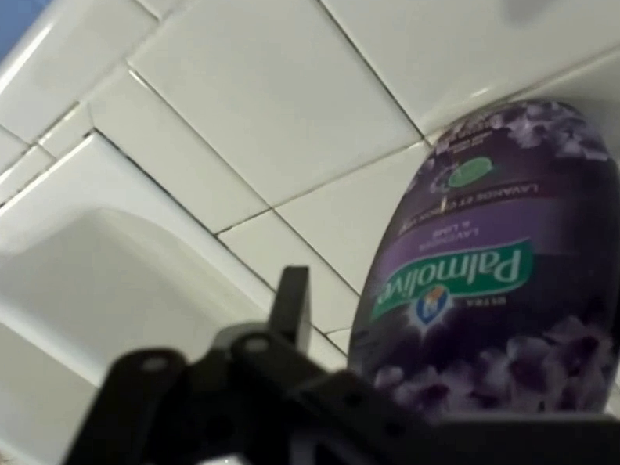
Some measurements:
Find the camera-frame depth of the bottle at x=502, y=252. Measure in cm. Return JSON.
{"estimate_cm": 16.1}
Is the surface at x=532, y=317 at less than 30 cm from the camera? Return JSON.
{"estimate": true}
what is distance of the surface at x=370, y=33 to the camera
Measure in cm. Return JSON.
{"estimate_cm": 24.3}
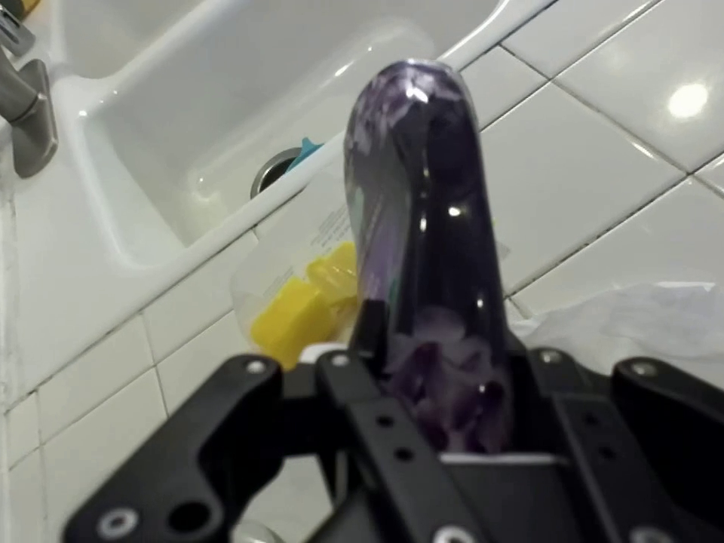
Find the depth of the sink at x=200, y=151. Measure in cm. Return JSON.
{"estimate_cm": 79.3}
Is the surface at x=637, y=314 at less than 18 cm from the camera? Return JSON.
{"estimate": false}
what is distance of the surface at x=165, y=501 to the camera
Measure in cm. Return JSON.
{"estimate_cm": 8.3}
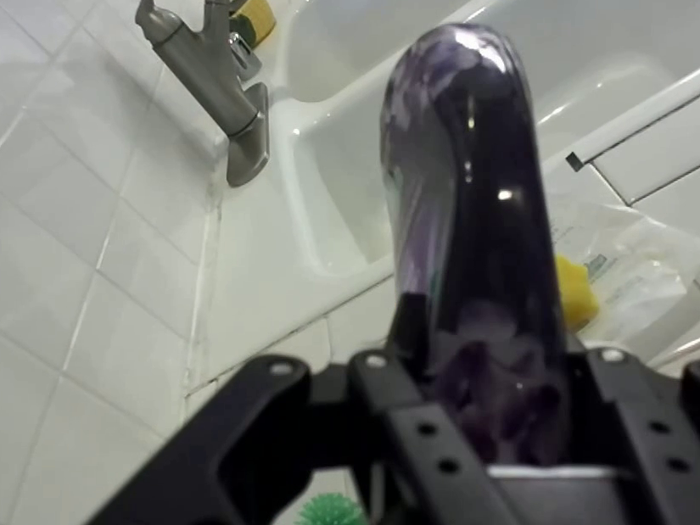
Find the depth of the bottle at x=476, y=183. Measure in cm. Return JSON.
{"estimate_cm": 14.4}
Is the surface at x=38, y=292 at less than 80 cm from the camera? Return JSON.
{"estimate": true}
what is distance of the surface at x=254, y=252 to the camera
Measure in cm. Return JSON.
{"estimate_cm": 64.3}
